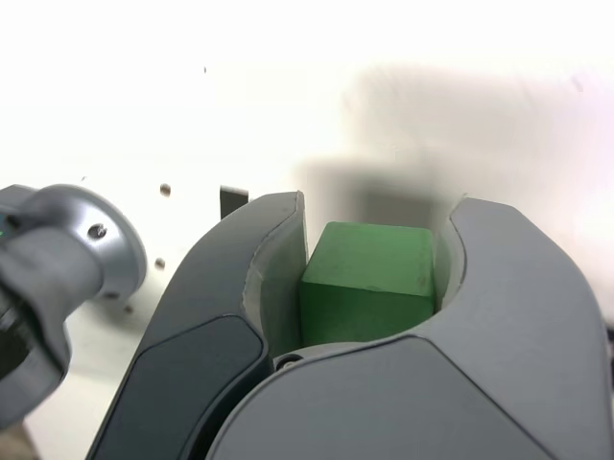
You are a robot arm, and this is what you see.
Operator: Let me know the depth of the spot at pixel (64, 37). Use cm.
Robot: 22.2
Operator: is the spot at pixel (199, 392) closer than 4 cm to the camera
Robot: no
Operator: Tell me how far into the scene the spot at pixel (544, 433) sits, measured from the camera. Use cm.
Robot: 4.8
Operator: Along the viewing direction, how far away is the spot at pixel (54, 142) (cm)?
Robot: 26.1
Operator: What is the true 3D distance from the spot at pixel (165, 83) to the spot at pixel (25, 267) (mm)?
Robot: 142
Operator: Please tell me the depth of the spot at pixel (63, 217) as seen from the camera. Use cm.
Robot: 26.3
